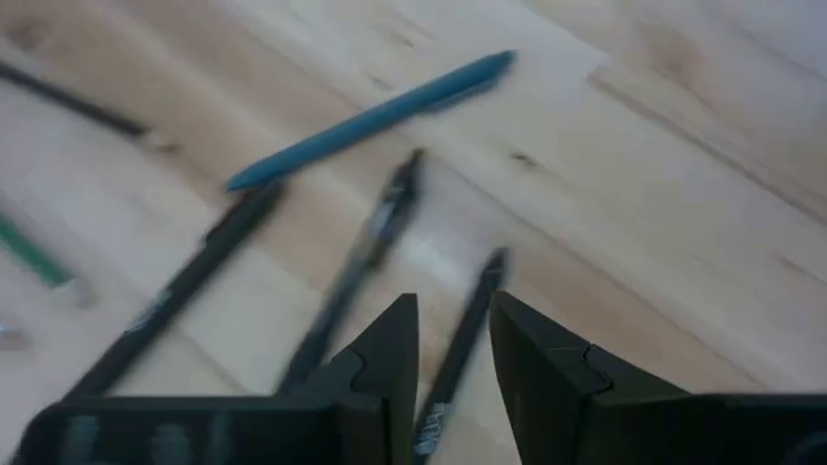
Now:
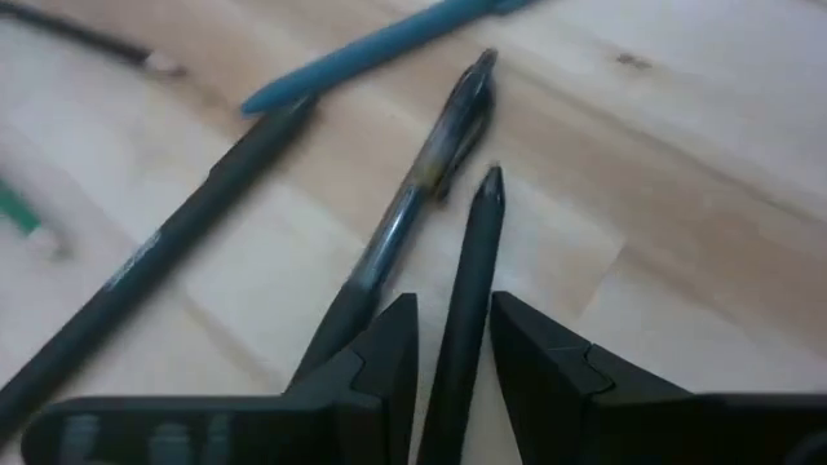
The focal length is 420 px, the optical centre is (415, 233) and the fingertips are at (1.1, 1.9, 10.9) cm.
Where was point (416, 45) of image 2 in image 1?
[364, 138]
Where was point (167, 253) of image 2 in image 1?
[172, 307]
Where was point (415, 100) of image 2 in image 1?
[359, 180]
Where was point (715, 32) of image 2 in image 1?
[586, 140]
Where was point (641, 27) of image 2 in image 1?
[532, 133]
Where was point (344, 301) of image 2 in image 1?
[306, 344]
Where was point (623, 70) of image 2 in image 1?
[518, 166]
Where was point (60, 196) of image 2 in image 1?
[77, 253]
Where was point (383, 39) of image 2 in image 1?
[338, 134]
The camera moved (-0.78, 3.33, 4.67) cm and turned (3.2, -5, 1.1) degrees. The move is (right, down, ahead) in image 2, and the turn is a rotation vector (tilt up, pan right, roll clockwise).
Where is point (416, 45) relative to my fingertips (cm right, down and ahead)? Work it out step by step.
Match in image 1: (364, 138)
Lens distortion: small
Corrected for the turn = (364, 138) rotated by (-3.2, 5, -1.1) degrees = (400, 164)
Shift in y = 164 - 45 = 119 px
Pixels from centre = 164 - 233 = -69 px
Depth = (focal length × move down - pixels from centre × move ahead) / shift = (420 × 3.33 - (-69) × 4.67) / 119 = (1398.6 - (-322.23)) / 119 = 1720.83 / 119 = 14.5 cm
Right of the camera = (x - centre x) × depth / focal length = (416 - 415) × 14.5 / 420 = 0.0 cm
Down from the camera = (y - centre y) × depth / focal length = (45 - 233) × 14.5 / 420 = -6.5 cm
Offset = (right, down, depth) - fingertips = (0.0, -6.5, 14.5) - (1.1, 1.9, 10.9) = (-1.1, -8.4, 3.6) cm
Between the fingers? no
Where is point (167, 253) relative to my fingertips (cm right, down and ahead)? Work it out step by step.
Match in image 1: (172, 307)
Lens distortion: small
Corrected for the turn = (172, 307) rotated by (-3.2, 5, -1.1) degrees = (218, 332)
Shift in y = 332 - 253 = 79 px
Pixels from centre = 332 - 233 = 99 px
Depth = (focal length × move down - pixels from centre × move ahead) / shift = (420 × 3.33 - 99 × 4.67) / 79 = (1398.6 - 462.33) / 79 = 936.27 / 79 = 11.9 cm
Right of the camera = (x - centre x) × depth / focal length = (167 - 415) × 11.9 / 420 = -7.0 cm
Down from the camera = (y - centre y) × depth / focal length = (253 - 233) × 11.9 / 420 = 0.6 cm
Offset = (right, down, depth) - fingertips = (-7.0, 0.6, 11.9) - (1.1, 1.9, 10.9) = (-8.1, -1.3, 1.0) cm
Between the fingers? no
